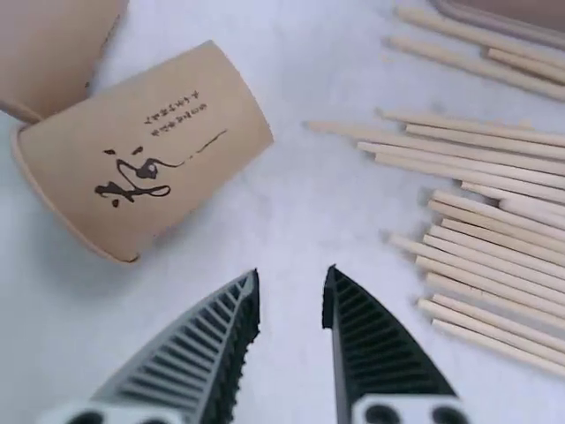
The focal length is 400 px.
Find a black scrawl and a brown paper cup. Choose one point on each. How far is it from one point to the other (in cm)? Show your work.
Black scrawl: at (147, 171), depth ~ 15.0 cm
Brown paper cup: at (122, 163), depth ~ 14.6 cm
Difference in the image plane ~ 0.8 cm
Depth difference = 15.0 - 14.6 = 0.4 cm
Total distance = sqrt(difference in the image plane**2 + depth difference**2) = sqrt(0.8**2 + 0.4**2) = 0.9 cm
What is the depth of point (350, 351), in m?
0.093
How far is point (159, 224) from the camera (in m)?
0.162
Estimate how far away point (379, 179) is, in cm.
19.4
